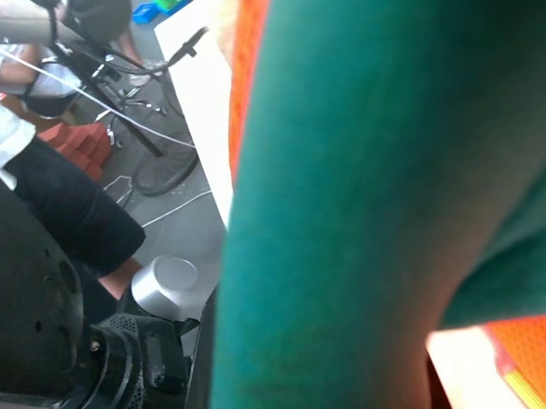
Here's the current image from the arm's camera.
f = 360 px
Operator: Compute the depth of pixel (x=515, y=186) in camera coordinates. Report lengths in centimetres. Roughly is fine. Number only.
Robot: 6
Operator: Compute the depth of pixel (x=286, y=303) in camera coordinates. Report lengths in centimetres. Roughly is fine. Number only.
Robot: 5
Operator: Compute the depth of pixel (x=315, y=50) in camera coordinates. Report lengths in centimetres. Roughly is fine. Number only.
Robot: 5
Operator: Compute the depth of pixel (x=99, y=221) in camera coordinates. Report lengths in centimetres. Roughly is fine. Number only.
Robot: 77
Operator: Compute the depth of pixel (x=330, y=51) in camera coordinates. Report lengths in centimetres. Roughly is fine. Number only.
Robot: 5
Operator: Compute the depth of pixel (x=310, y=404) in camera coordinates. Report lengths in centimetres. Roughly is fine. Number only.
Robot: 5
